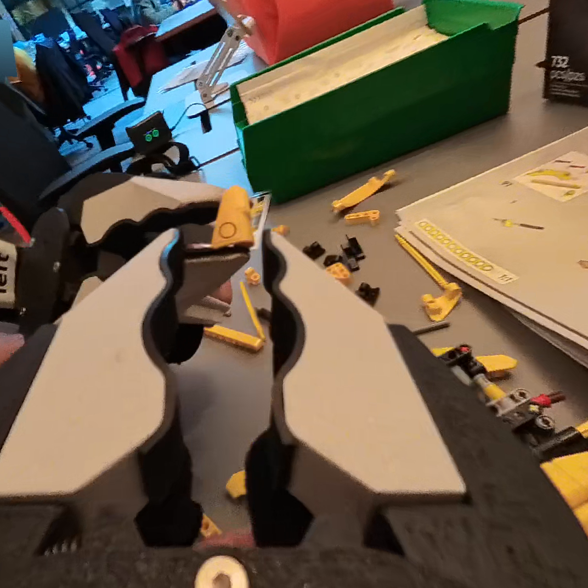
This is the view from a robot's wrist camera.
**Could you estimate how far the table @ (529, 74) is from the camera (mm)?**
555 mm

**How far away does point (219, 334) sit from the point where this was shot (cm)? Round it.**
36 cm

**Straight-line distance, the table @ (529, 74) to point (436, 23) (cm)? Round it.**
13 cm

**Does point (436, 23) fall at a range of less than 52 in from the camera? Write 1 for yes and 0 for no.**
1

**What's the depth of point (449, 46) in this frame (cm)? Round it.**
44 cm

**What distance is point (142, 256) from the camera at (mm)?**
112 mm

